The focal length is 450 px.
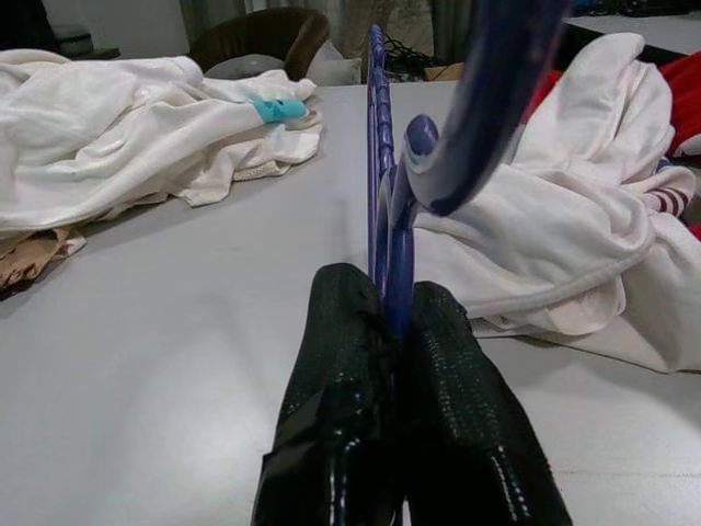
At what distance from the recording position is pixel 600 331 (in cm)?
21.7

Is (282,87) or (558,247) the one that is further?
(282,87)

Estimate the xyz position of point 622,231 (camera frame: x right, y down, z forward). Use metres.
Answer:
(0.119, -0.011, 0.192)

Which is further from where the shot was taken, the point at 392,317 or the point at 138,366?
the point at 138,366

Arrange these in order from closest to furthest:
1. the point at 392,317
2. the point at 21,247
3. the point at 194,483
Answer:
the point at 392,317
the point at 194,483
the point at 21,247

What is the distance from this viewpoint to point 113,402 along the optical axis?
21.3cm

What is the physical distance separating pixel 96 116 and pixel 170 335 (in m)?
0.221

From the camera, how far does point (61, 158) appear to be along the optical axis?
34.6cm

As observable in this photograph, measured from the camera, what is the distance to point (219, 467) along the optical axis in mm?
182

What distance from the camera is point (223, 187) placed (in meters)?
0.393

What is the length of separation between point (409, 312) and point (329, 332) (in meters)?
0.015

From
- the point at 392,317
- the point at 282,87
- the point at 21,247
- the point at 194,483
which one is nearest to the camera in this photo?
the point at 392,317

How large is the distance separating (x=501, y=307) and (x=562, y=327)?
3.1 cm

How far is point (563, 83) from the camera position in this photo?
478 millimetres

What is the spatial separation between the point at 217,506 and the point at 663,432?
0.181 m

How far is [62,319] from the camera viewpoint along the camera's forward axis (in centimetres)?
26.7

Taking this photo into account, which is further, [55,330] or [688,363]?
[55,330]

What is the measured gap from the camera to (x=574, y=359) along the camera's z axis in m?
0.214

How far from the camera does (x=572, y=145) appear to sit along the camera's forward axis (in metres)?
0.379

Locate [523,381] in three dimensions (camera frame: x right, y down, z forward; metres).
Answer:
(0.081, 0.058, 0.205)

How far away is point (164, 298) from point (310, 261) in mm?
96

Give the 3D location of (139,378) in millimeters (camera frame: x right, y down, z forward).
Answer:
(-106, 61, 224)

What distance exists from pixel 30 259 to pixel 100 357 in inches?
4.55
